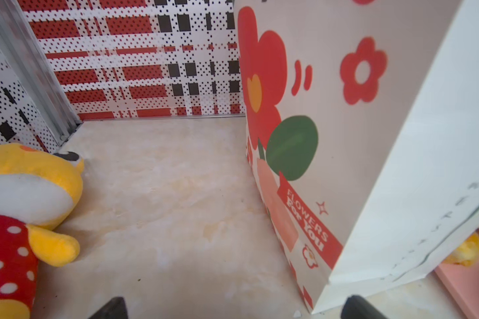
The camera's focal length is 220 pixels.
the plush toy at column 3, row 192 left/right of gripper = left
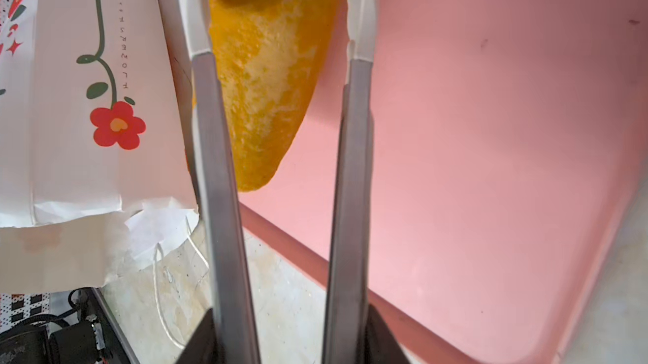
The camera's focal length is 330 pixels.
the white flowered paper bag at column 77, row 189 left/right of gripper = left
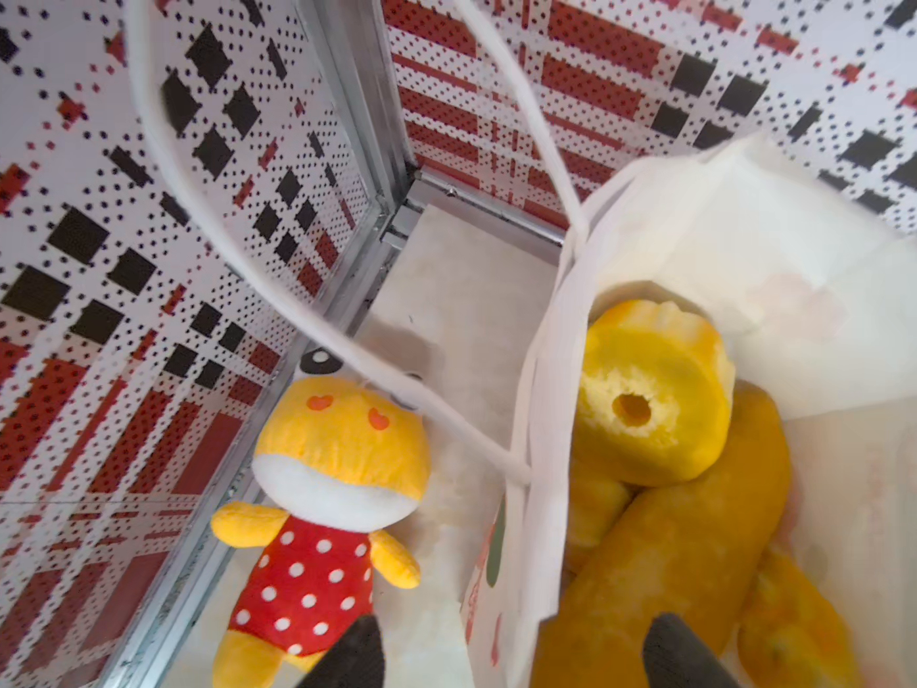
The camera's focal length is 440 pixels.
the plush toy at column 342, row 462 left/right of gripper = left
